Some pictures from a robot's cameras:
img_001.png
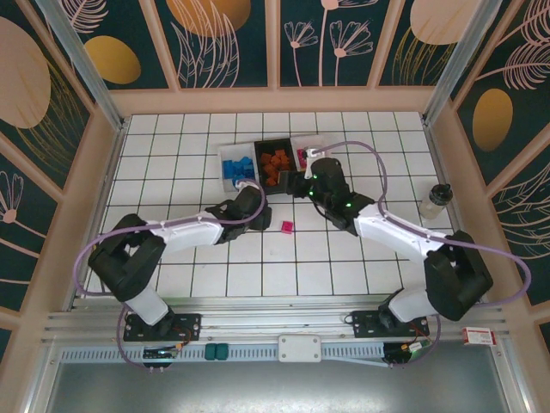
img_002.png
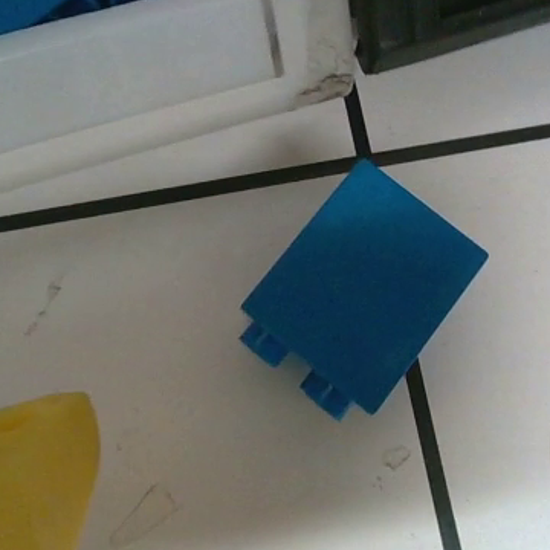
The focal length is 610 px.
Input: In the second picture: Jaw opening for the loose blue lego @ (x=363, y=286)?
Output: 0.032 meters
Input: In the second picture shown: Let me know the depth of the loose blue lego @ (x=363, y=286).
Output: 0.115 meters
